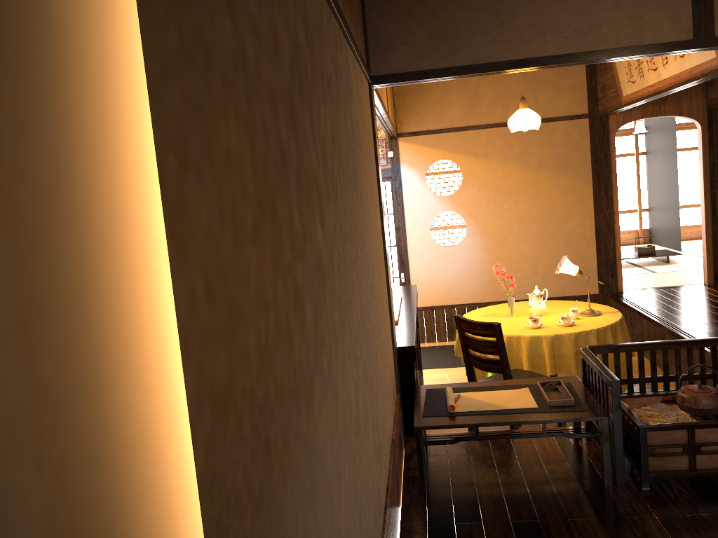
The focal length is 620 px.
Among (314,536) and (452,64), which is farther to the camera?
(452,64)

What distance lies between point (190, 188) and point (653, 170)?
11.4 metres

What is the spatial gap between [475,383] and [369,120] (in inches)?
60.4

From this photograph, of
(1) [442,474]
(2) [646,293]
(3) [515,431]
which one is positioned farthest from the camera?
(2) [646,293]

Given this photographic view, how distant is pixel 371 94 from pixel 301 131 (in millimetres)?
2126

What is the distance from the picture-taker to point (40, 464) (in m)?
0.44

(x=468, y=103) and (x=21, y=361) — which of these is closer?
(x=21, y=361)

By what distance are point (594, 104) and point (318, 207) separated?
6.39 metres

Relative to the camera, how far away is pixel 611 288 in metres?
7.13

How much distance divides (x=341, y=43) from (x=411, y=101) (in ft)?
17.0

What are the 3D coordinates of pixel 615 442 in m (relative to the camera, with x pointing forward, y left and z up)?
(2.81, -1.16, -0.87)

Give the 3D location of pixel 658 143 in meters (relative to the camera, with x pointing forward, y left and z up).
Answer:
(10.33, -4.98, 1.79)

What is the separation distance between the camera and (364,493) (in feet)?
5.66

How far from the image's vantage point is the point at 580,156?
23.0 feet

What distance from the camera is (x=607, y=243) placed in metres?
7.08

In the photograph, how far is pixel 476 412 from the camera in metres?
2.98

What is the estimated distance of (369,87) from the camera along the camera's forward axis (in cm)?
327

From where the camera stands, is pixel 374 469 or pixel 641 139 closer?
pixel 374 469

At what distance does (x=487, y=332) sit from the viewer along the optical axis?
13.3 feet

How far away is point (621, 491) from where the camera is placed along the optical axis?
2.79 metres

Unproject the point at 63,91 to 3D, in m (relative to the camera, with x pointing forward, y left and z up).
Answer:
(0.51, 0.24, 0.13)

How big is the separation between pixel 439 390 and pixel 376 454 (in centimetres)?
130

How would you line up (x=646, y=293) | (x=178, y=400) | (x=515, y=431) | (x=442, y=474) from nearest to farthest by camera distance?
(x=178, y=400) < (x=442, y=474) < (x=515, y=431) < (x=646, y=293)
